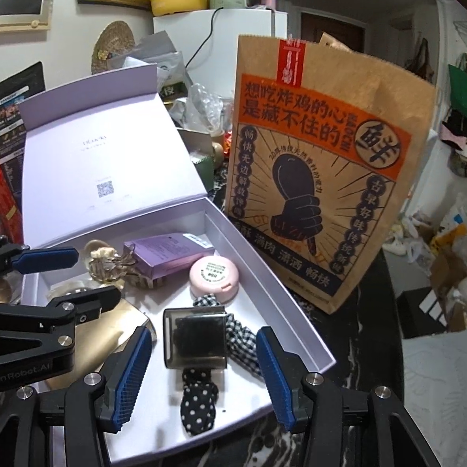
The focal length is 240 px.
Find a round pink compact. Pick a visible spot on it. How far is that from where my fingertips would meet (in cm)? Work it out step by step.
Where the fingertips would meet: pixel (206, 333), depth ~ 12.9 cm
Round pink compact: pixel (213, 273), depth ~ 23.7 cm
Forward = object depth - fingertip depth = 23.7 - 12.9 = 10.8 cm
Right of the fingertips ~ 0.9 cm
Down from the fingertips ~ -2.9 cm
Total distance = sqrt(forward**2 + right**2 + down**2) = sqrt(10.8**2 + 0.9**2 + (-2.9)**2) = 11.2 cm
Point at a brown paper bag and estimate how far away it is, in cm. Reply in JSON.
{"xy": [330, 127], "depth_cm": 13.2}
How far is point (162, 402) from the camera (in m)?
0.176
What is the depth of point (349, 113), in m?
0.116
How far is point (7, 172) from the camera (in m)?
0.287
